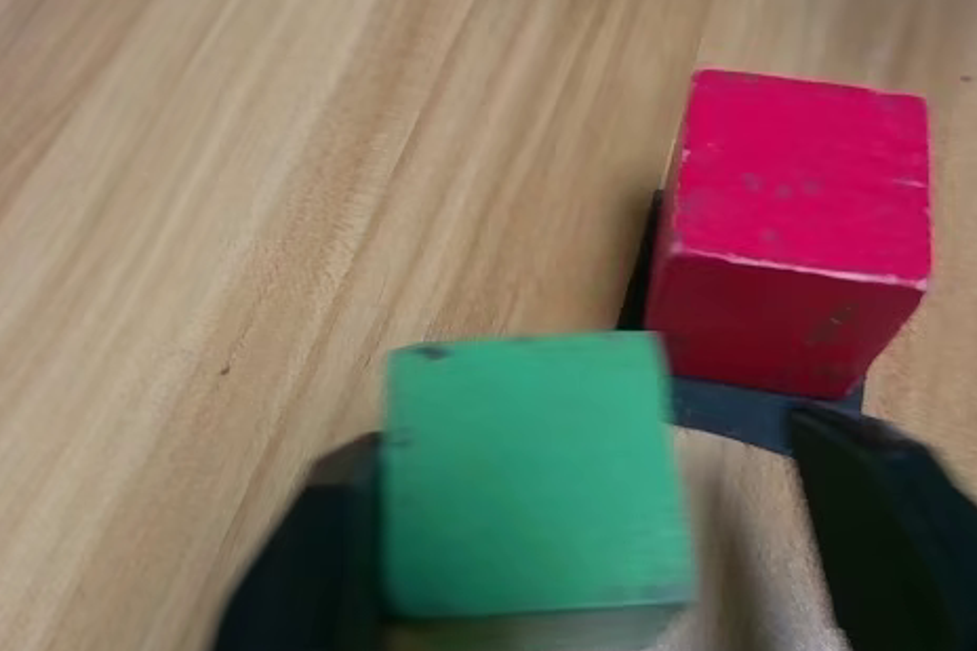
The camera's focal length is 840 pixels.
Seen from the camera, does reaching the red block seen at (790, 266) from its left put the hand between the green block seen at (533, 525) and the red block seen at (790, 266)?
Yes.
If the green block seen at (533, 525) and the red block seen at (790, 266) swapped places, which one would move leftward in the picture, the green block seen at (533, 525) or the red block seen at (790, 266)?
The red block.
